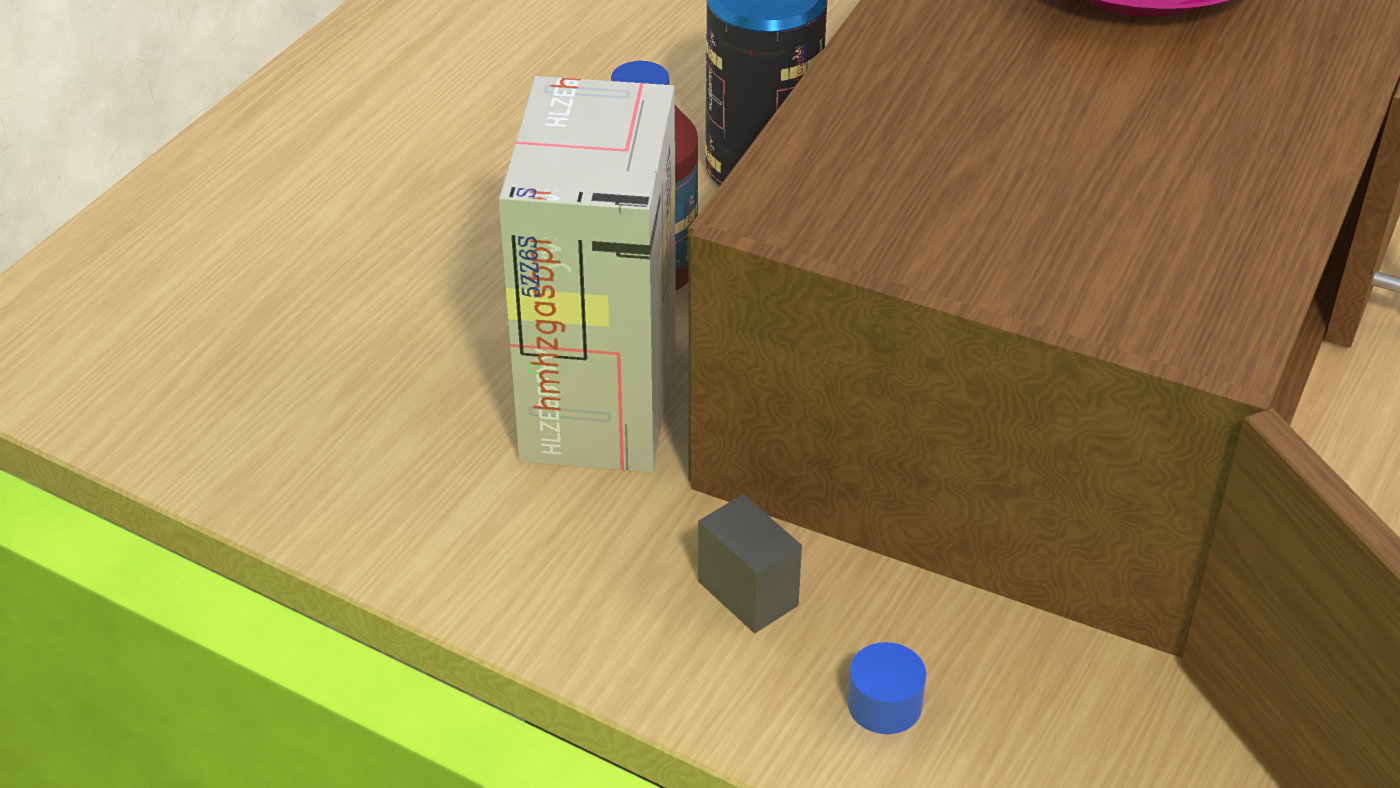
the can seen at (753, 69) distance to camera: 45.0 inches.
the point at (765, 488) distance to camera: 40.1 inches.
the box seen at (591, 271) distance to camera: 37.9 inches.
